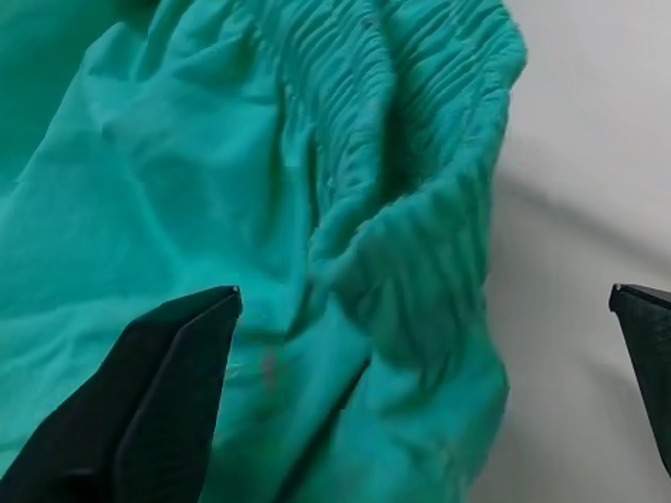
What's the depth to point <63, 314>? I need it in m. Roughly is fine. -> 0.12 m.
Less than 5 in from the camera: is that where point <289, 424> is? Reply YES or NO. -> YES.
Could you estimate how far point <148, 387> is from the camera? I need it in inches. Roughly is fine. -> 3 in.
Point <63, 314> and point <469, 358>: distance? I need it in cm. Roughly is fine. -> 9 cm.
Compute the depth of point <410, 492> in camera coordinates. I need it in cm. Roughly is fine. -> 7 cm.
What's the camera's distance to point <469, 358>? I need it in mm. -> 78 mm.
